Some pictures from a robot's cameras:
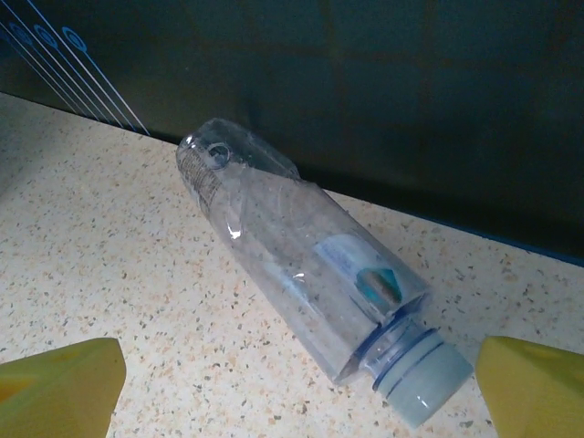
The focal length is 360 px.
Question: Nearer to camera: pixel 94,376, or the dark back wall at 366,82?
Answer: pixel 94,376

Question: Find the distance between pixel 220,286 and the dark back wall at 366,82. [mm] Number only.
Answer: 134

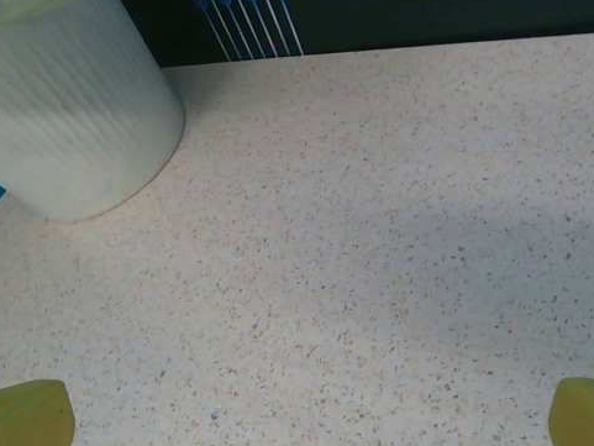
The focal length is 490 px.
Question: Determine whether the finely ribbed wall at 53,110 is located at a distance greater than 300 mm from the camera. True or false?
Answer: True.

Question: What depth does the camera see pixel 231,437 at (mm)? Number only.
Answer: 338

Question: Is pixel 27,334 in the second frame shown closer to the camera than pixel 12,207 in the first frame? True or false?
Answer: False.

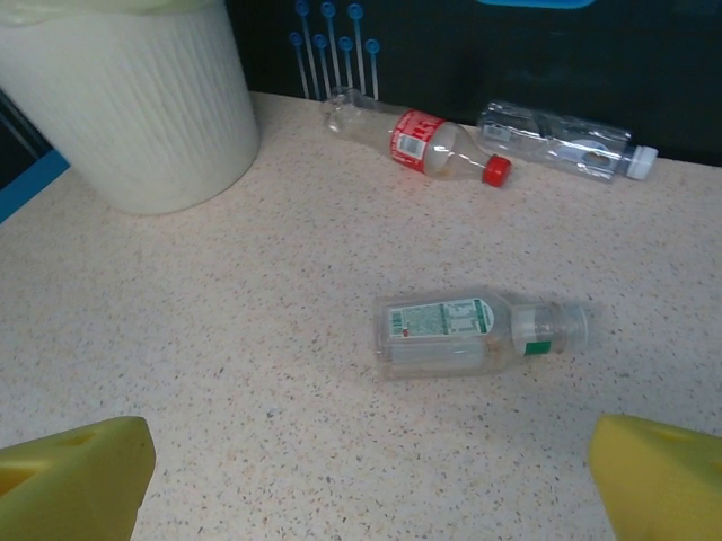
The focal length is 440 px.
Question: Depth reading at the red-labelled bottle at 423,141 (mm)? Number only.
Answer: 467

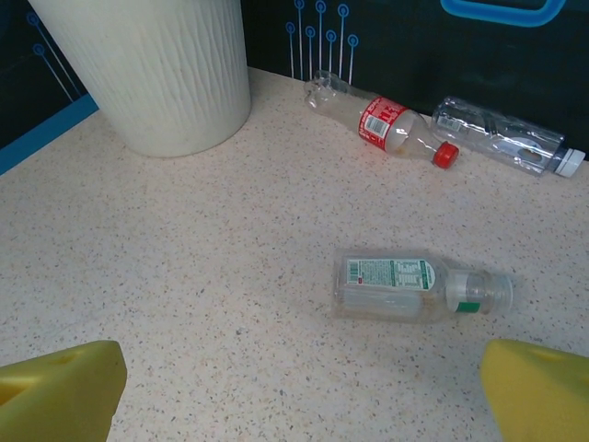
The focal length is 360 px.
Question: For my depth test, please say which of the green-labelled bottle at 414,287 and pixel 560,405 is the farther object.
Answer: green-labelled bottle at 414,287

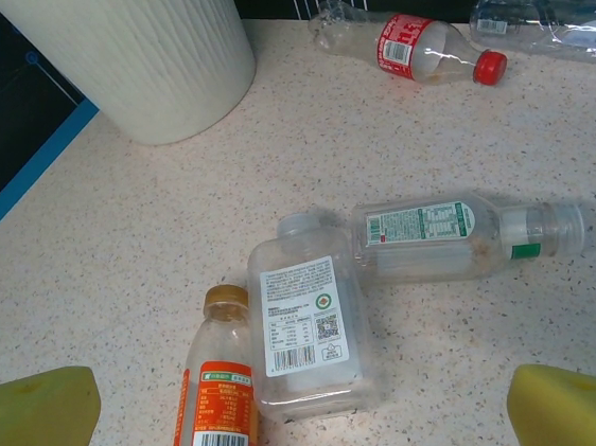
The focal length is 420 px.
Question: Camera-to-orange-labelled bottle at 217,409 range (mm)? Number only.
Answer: 276

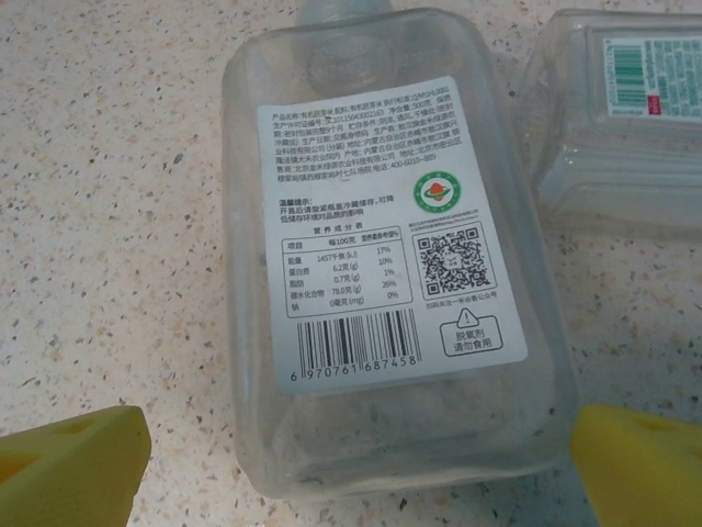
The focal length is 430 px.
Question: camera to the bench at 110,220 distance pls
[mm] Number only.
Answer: 181

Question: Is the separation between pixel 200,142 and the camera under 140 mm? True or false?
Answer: False.

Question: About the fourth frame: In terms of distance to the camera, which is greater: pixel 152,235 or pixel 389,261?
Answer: pixel 152,235

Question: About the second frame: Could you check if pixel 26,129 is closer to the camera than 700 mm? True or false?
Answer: True.

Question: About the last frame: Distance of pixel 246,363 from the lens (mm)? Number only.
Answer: 106

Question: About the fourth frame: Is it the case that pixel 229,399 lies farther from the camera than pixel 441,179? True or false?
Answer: False.

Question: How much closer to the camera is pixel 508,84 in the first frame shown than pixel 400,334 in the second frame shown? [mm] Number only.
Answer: 220

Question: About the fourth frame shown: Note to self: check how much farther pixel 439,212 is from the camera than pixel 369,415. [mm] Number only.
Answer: 129

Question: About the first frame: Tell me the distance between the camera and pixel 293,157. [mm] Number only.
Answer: 225

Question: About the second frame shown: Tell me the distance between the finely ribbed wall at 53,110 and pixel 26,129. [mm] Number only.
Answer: 30

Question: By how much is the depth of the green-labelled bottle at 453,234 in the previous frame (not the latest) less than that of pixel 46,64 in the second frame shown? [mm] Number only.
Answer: 124

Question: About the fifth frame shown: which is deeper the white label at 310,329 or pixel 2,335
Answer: pixel 2,335

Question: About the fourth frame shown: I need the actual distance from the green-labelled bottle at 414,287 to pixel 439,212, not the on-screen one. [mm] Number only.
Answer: 157

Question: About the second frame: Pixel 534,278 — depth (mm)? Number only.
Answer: 329

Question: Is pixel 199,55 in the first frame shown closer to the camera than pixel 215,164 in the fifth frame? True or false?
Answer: True.

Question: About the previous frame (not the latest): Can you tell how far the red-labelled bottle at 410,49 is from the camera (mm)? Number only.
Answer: 430

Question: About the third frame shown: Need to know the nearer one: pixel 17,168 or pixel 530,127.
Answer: pixel 530,127

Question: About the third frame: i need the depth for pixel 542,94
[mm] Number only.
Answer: 500

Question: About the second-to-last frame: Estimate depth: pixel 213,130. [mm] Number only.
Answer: 541

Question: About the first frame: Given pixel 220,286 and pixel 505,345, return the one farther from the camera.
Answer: pixel 220,286

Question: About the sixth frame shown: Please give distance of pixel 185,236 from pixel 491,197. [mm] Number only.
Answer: 122

